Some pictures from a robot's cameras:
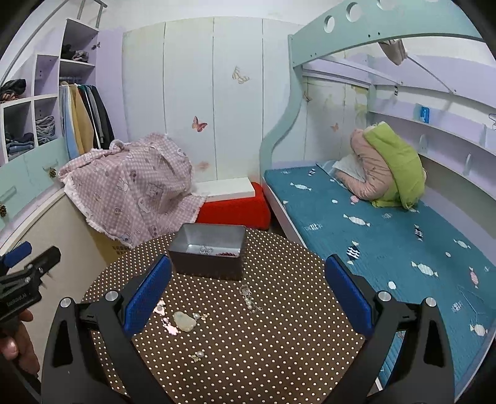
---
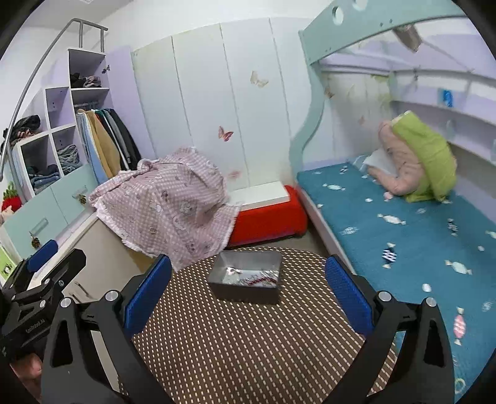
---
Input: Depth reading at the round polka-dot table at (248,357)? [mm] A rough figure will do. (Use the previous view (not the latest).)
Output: Somewhere near 213 mm.
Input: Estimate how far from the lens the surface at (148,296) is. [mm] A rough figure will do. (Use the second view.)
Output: About 79 mm.
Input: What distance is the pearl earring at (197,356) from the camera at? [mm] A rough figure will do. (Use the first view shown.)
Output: The camera is 211 mm from the pearl earring at (197,356).
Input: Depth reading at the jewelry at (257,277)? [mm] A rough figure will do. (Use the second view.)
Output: It's roughly 418 mm from the lens.
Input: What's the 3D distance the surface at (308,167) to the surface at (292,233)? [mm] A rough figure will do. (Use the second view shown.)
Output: Around 581 mm, point to point.
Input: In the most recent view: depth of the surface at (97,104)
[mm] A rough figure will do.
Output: Around 1103 mm.
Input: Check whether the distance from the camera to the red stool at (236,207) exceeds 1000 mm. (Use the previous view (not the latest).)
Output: yep
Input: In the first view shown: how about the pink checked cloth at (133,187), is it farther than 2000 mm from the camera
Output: nope
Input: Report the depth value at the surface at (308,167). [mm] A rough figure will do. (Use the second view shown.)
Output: The camera is 1600 mm from the surface at (308,167).
